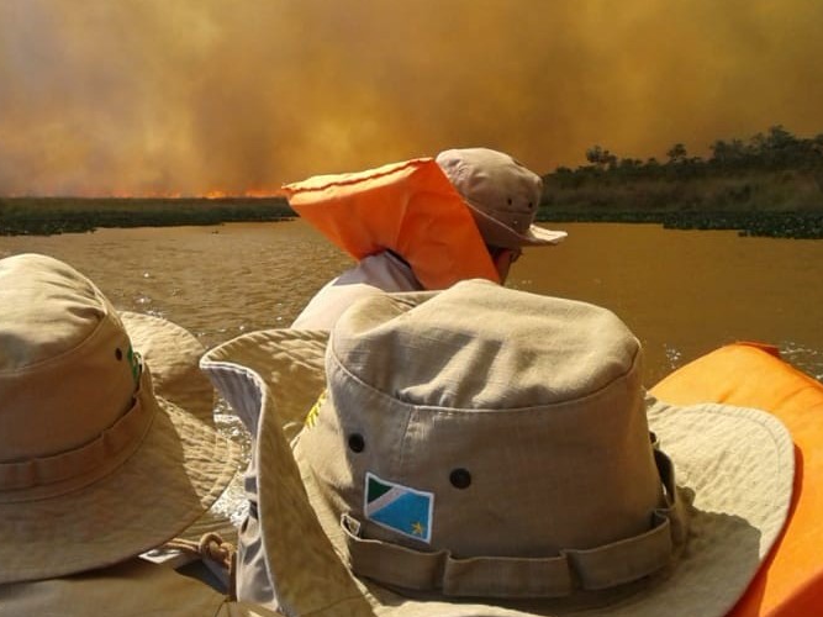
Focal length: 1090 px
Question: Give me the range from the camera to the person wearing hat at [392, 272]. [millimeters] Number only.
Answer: 1552

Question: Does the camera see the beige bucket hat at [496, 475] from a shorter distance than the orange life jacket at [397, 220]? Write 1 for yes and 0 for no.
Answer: 1

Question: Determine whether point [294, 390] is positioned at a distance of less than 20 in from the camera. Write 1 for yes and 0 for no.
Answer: 0

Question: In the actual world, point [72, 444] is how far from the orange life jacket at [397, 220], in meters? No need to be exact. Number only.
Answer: 0.83

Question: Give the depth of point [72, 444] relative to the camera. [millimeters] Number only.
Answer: 772

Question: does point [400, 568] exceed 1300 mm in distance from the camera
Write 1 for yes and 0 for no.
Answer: 0

